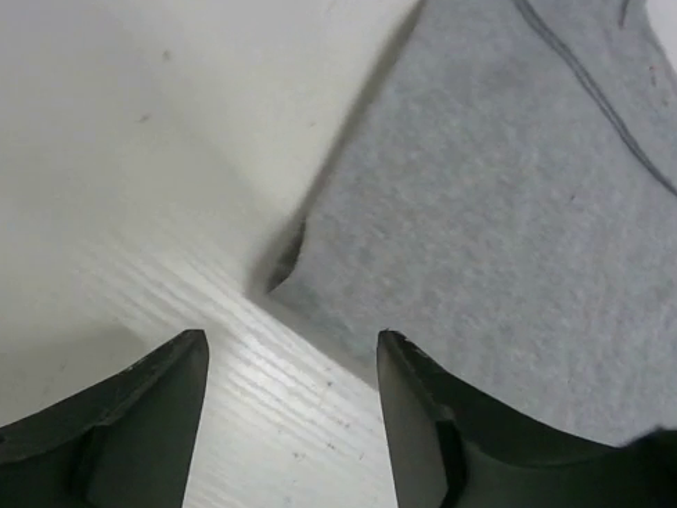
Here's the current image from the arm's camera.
Say how far the point at column 90, row 449 is from the point at column 453, row 130.
Options: 23cm | 36cm
23cm

Report the depth value at the point at column 191, row 244.
Options: 34cm | 18cm | 10cm | 5cm
18cm

How much distance separates the camera from the point at column 672, row 252?
Options: 19cm | 37cm
37cm

Depth estimate for the point at column 277, row 367, please.
Options: 20cm | 75cm | 146cm | 38cm
20cm

What is the distance between the camera and the point at column 418, row 187?
Options: 25cm | 9cm | 15cm | 41cm
25cm

